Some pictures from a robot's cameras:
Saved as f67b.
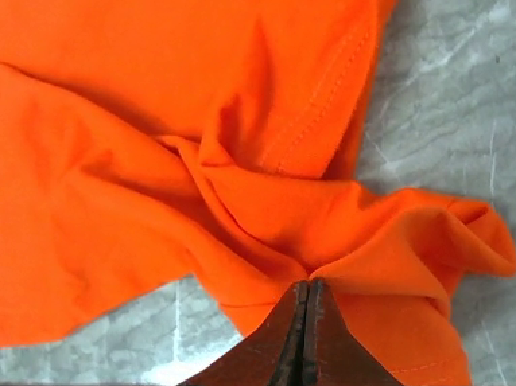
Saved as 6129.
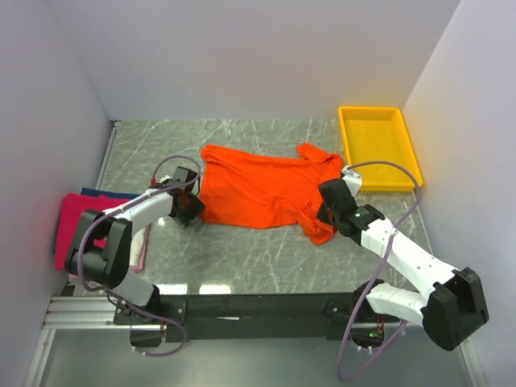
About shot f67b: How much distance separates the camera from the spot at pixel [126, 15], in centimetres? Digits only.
26.7
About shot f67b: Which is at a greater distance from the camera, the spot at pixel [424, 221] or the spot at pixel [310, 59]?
spot at pixel [310, 59]
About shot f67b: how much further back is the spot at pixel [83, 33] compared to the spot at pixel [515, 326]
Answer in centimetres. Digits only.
6.0
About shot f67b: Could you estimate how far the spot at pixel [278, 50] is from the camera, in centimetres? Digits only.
23.7
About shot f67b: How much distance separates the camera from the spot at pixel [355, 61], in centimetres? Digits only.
21.4
